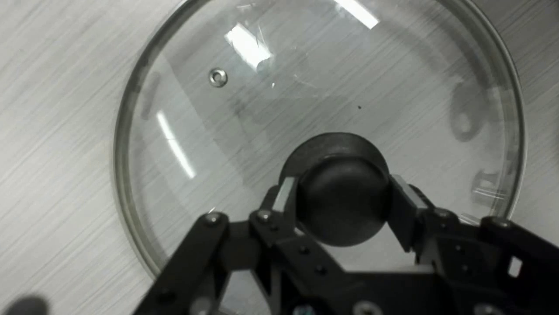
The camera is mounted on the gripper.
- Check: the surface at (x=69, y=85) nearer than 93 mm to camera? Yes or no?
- No
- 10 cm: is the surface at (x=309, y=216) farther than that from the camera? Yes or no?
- Yes
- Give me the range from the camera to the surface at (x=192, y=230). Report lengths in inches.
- About 4.4 in
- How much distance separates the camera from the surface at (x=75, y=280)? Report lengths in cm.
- About 25.3 cm
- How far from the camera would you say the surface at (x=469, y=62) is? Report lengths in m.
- About 0.228 m
